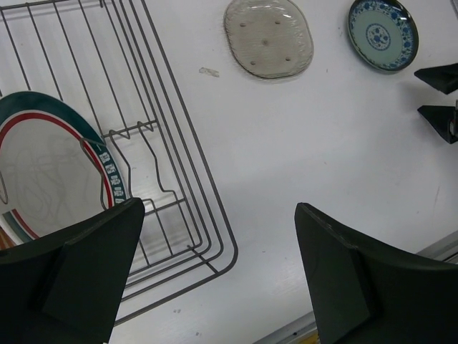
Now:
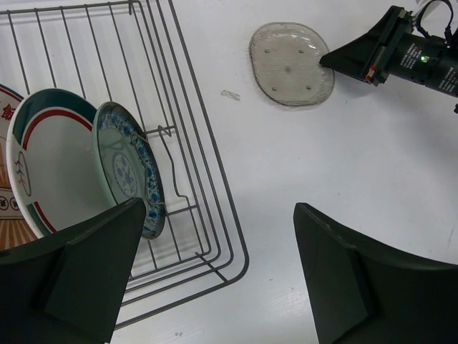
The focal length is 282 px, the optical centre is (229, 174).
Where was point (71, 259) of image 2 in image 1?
on the gripper
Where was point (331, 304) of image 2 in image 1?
on the gripper
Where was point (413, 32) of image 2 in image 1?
out of view
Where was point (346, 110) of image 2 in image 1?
[326, 79]
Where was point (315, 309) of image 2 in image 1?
on the gripper
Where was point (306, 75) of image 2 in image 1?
[284, 46]
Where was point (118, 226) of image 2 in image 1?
on the gripper
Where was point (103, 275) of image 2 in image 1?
on the gripper
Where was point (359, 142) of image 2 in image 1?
[342, 111]
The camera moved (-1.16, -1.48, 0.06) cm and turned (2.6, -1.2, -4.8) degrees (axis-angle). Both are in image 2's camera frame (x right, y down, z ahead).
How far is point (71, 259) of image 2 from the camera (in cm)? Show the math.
Match in image 1: it moves with the camera, so can't triangulate
Depth by eye ≈ 8.3 cm
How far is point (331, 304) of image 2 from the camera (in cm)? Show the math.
Match in image 1: it moves with the camera, so can't triangulate
Depth by eye ≈ 9.3 cm
